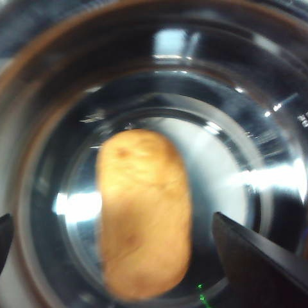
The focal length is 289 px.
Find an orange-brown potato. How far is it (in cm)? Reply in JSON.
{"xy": [142, 211], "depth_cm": 13.9}
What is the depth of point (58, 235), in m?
0.20
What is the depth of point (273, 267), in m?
0.08
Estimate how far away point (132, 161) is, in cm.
14.7
